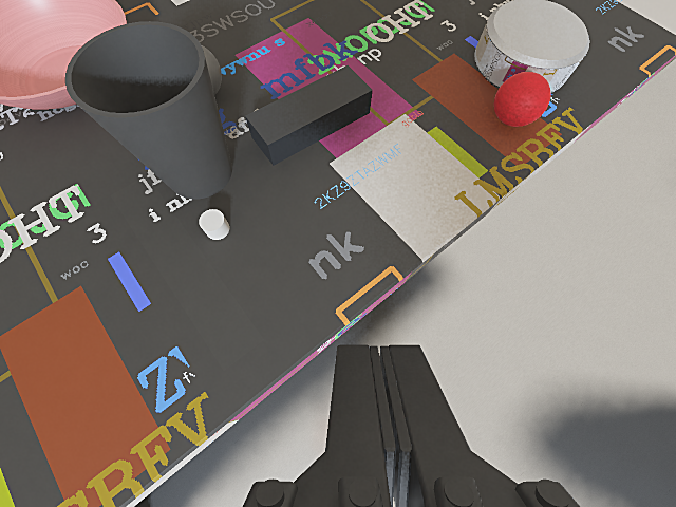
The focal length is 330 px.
Between the can located at <531, 42> and the cap located at <214, 224>, what's closest to the camera?
Answer:
cap
Please verify whether the lens is less than 200 mm from the point at <503, 27>. (Y/N)
Answer:
N
how far away is the block located at <310, 114> from the camera in this shot
Answer in mm. Digits only.
Answer:
253
